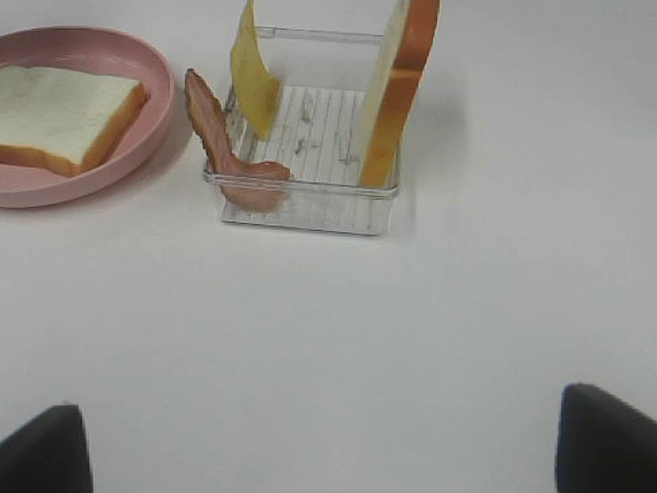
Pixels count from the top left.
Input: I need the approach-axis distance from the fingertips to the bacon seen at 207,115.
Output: 36 centimeters
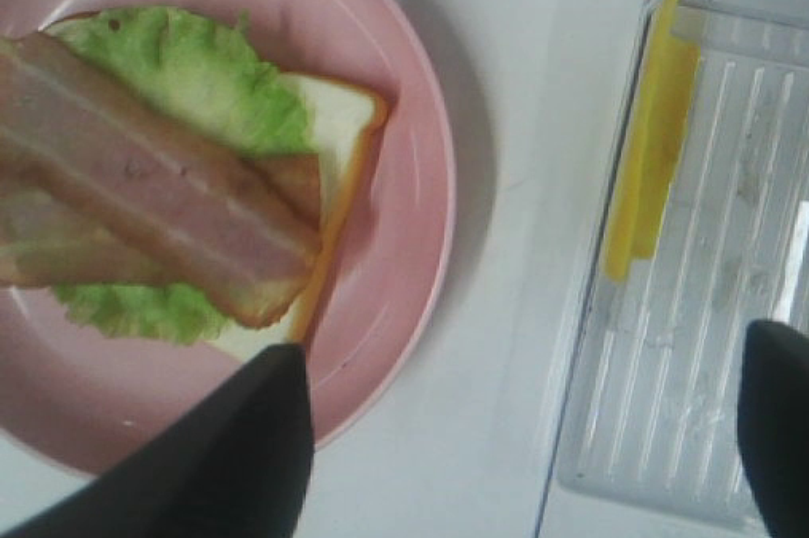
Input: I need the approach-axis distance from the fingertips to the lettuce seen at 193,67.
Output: 18 centimeters
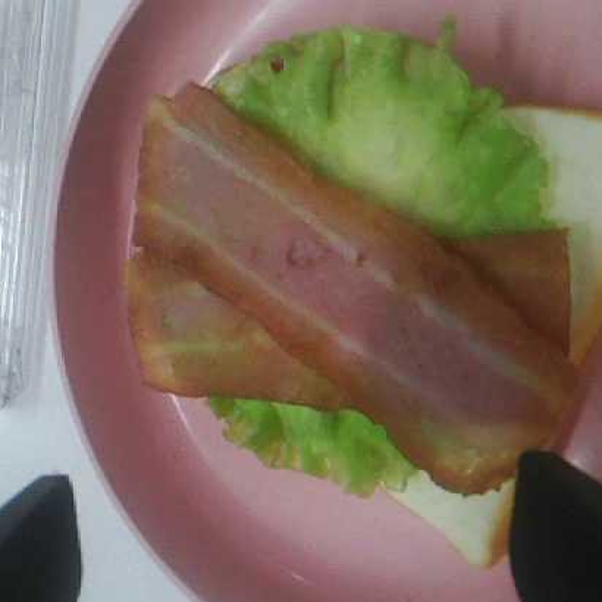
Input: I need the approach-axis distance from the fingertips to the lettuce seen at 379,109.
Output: 8 centimeters
